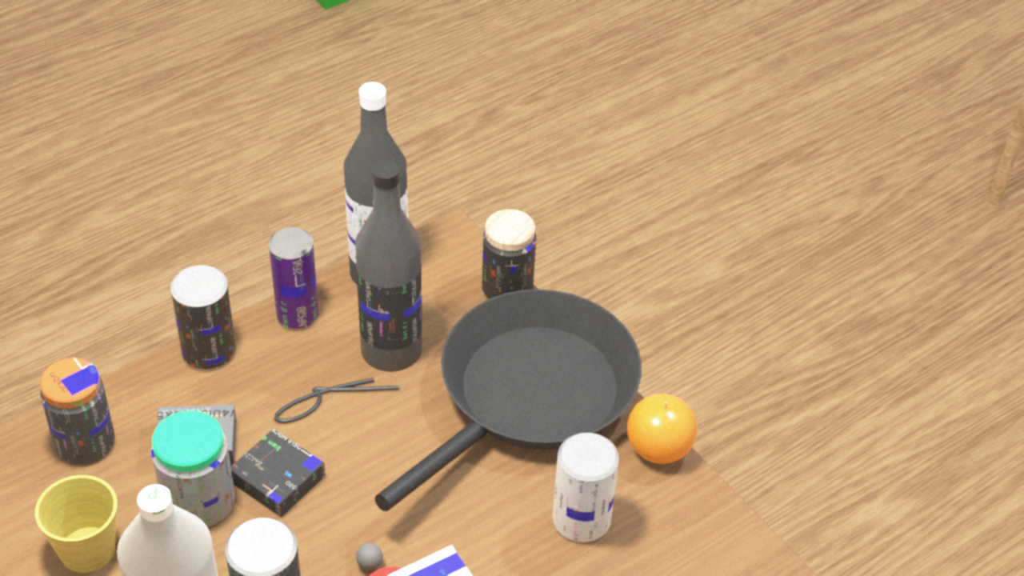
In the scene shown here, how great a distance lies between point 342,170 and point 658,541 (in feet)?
6.272

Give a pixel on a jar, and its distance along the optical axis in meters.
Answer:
(194, 465), 1.793 meters

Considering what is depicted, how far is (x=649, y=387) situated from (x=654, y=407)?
1330mm

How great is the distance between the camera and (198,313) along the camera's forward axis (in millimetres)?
1956

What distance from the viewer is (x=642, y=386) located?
127.93 inches

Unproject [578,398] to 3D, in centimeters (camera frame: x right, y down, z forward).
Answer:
(7.9, 13.2, 201.9)

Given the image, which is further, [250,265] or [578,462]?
[250,265]

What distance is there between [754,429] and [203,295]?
150.3cm

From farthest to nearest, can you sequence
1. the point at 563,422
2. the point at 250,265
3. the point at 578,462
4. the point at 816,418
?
the point at 250,265 → the point at 816,418 → the point at 563,422 → the point at 578,462

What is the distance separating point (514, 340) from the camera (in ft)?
6.821

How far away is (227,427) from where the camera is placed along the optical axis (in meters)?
1.937

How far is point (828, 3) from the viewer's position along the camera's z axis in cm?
409.9

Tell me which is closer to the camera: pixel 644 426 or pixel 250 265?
pixel 644 426

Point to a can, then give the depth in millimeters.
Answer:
(585,486), 1801 millimeters

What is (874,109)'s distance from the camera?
3.834 metres

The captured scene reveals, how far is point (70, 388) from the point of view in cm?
186.0

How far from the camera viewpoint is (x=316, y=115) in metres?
3.759

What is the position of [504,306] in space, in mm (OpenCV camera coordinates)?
(-9, 22, 2078)

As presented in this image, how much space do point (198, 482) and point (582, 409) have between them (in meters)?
0.471
